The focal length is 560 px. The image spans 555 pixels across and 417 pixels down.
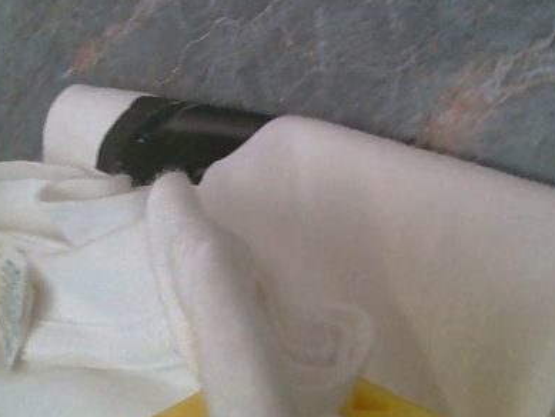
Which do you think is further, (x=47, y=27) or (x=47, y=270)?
(x=47, y=27)

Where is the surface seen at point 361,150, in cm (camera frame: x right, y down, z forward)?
(1.8, -1.2, 11.8)

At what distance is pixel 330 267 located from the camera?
119 mm

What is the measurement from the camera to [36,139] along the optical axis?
26.0cm

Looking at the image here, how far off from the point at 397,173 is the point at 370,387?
4.4 cm

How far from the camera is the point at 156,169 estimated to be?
151 millimetres

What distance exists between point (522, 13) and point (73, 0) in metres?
0.189

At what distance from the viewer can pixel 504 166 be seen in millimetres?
102

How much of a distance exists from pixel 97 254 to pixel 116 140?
41 millimetres

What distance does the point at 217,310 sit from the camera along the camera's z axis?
0.076 m

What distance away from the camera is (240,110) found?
0.150m

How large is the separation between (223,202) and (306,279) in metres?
0.027

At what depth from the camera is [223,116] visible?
147 millimetres

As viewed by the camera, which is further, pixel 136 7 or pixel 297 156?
pixel 136 7

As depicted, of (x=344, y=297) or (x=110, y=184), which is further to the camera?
(x=110, y=184)

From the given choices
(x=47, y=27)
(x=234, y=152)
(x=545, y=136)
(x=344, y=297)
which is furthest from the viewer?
(x=47, y=27)

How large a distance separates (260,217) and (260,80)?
0.139 feet

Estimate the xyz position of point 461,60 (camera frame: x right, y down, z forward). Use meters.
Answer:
(0.036, -0.029, 0.107)

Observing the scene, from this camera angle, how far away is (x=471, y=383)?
0.100 metres

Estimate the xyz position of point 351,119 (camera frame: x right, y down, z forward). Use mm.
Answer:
(17, -21, 128)

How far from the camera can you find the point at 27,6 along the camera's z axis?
0.262 m

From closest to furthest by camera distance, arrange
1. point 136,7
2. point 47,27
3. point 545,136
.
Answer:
point 545,136 < point 136,7 < point 47,27
